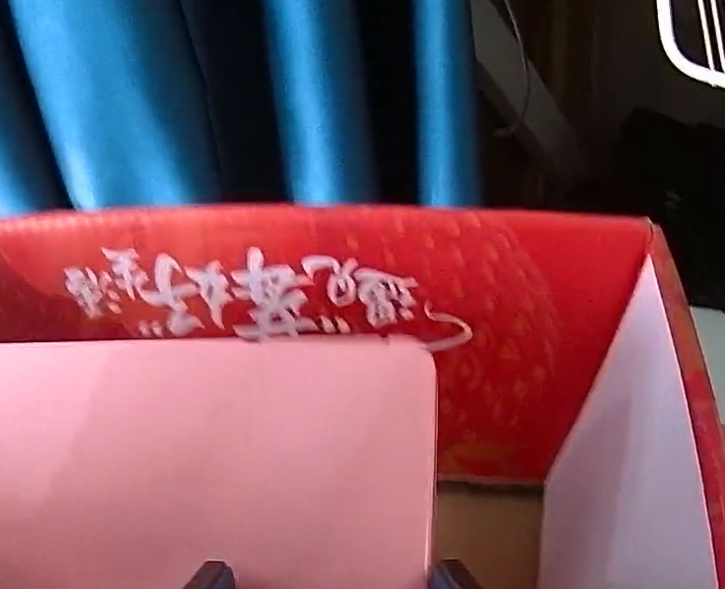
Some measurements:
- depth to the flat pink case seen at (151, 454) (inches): 6.2
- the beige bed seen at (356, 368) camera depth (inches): not visible
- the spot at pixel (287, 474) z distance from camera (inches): 6.0
